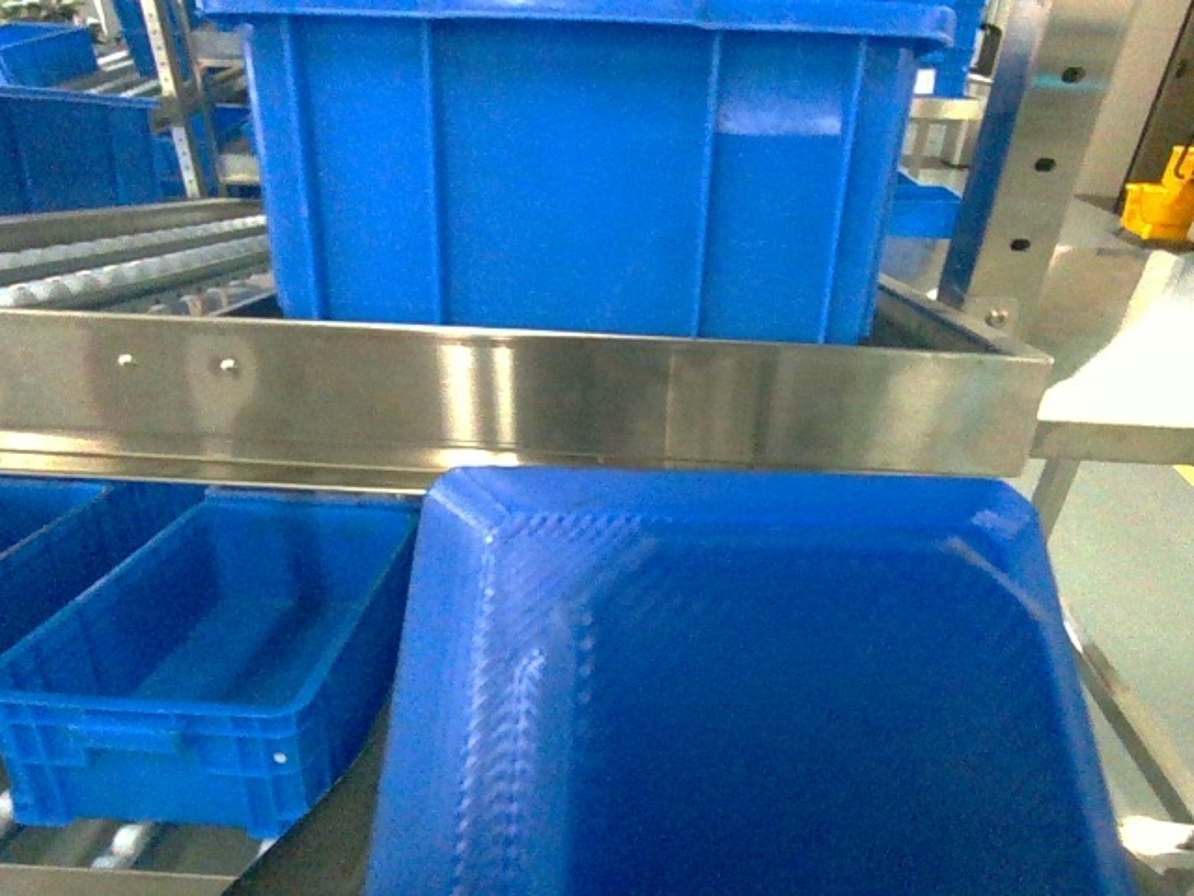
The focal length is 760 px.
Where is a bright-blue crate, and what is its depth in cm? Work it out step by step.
Pixel: (607, 167)
Endpoints: (263, 171), (892, 171)
Size in pixels = 892 − 263 = 629 px
Actual size ≈ 30.7 cm
Distance from the camera = focal length × actual size ÷ size in pixels = 760 × 30.7 ÷ 629 = 37.1 cm
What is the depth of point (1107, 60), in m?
0.430
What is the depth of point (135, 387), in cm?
40.6
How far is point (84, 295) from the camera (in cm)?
62.7
